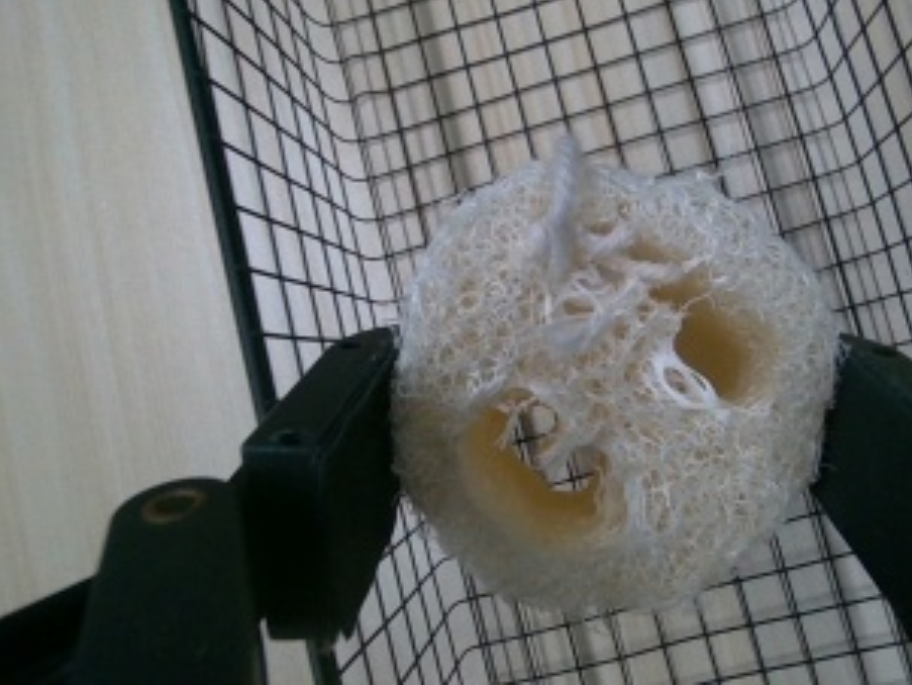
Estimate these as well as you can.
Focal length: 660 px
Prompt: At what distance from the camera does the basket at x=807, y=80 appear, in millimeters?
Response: 195 millimeters.

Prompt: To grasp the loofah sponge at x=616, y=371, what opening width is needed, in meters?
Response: 0.056 meters.

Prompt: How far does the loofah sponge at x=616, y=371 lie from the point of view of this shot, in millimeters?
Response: 81 millimeters.

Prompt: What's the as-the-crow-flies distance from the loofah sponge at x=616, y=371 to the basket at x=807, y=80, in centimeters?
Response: 15.4 centimeters.

